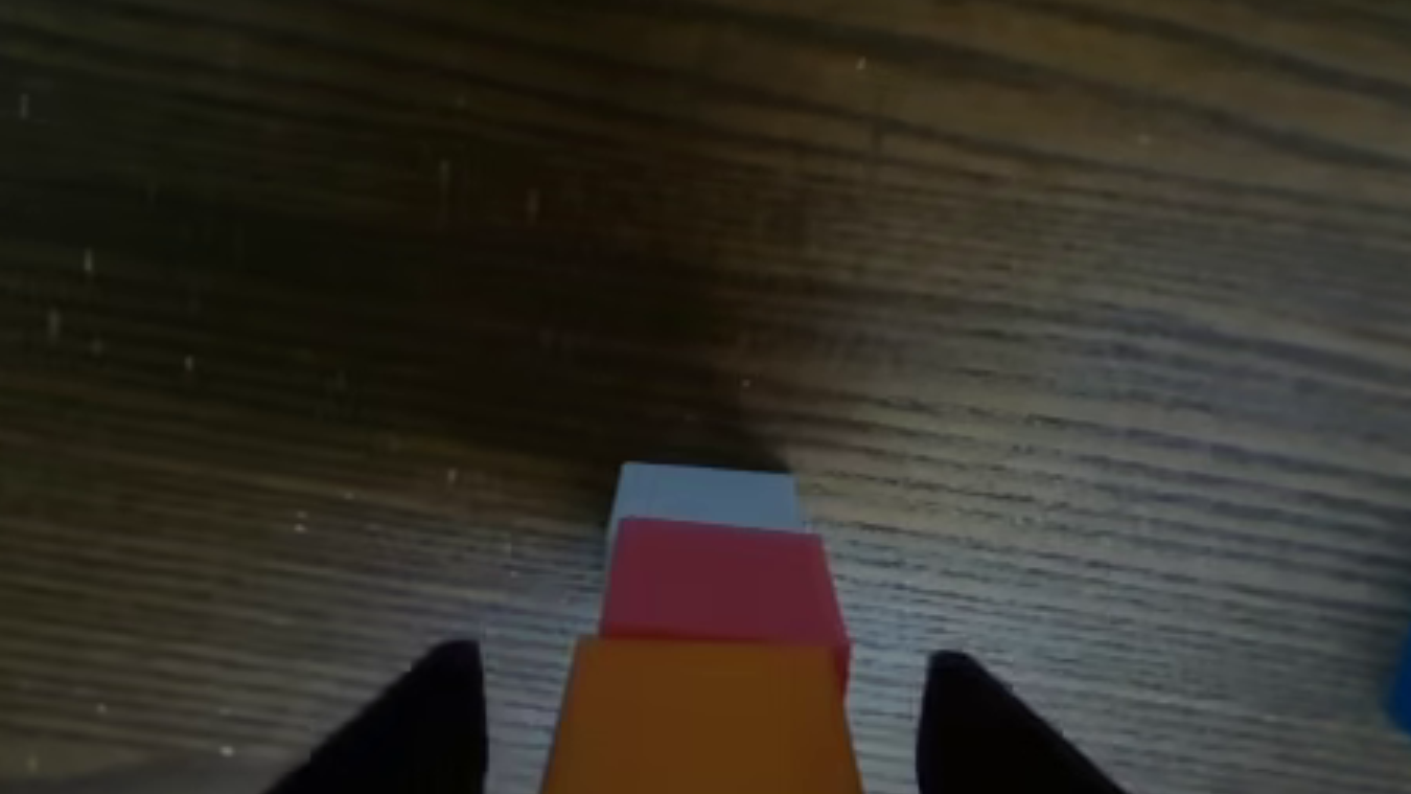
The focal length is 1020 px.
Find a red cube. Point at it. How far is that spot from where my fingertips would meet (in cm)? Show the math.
Where the fingertips would meet: pixel (692, 711), depth ≈ 9.6 cm
Red cube: pixel (707, 582), depth ≈ 10.8 cm
Ahead = object depth - fingertip depth = 10.8 - 9.6 = 1.2 cm
Right of the fingertips ≈ 0.2 cm
Down from the fingertips ≈ -1.0 cm
Straight-line distance = √(ahead² + right² + down²) = √(1.2² + 0.2² + (-1.0)²) = 1.6 cm
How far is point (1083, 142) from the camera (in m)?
0.14
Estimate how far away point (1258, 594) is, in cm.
15.7
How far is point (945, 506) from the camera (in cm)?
15.4
